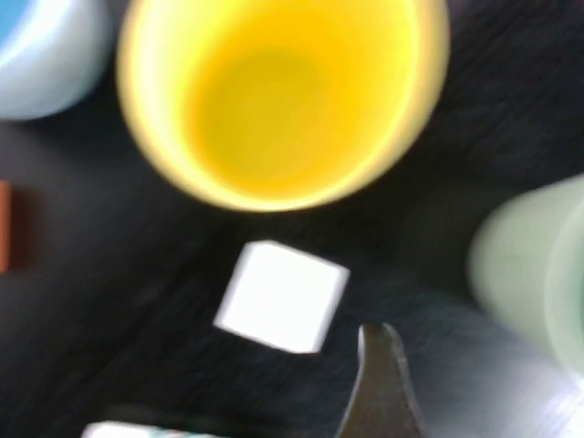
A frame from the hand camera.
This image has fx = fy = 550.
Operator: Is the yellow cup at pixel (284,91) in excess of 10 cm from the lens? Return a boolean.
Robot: true
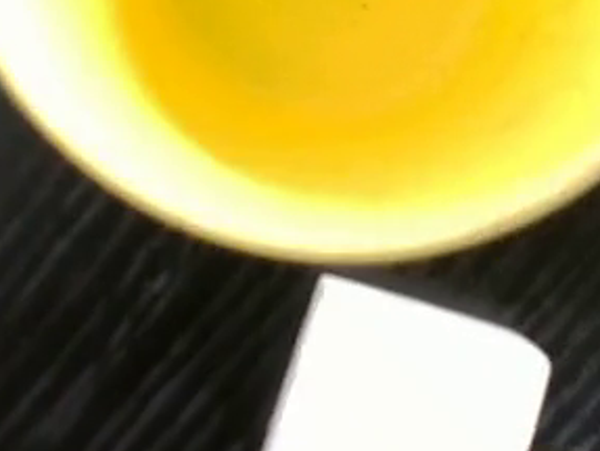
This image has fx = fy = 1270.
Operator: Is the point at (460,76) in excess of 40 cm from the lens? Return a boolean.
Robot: false
